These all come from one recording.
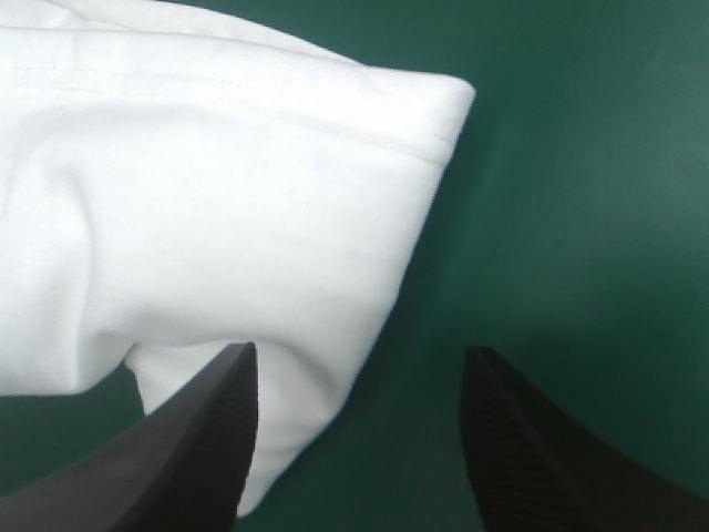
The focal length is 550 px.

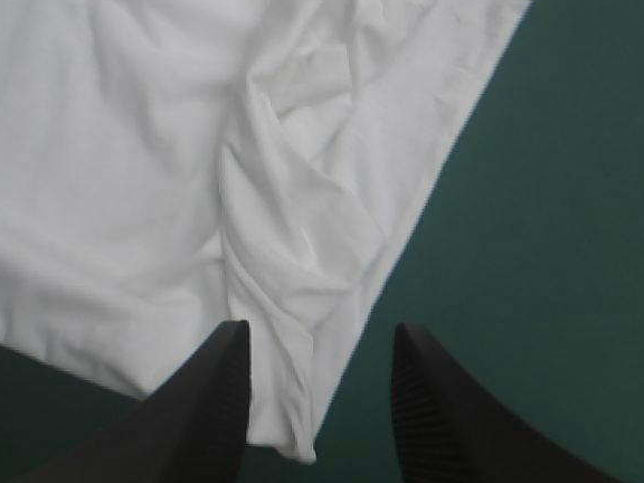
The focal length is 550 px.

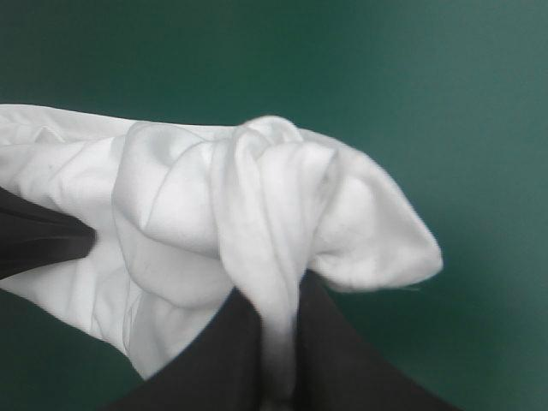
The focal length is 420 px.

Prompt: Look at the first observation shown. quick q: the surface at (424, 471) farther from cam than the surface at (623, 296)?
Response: Yes

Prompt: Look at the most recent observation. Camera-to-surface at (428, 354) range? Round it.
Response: 20 centimeters

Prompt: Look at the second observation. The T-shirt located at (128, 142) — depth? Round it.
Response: 29 centimeters

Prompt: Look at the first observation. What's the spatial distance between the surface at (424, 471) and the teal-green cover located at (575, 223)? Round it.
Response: 8 centimeters

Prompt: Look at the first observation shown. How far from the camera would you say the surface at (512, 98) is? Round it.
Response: 15 centimeters

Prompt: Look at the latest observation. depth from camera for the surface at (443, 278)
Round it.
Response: 20 centimeters

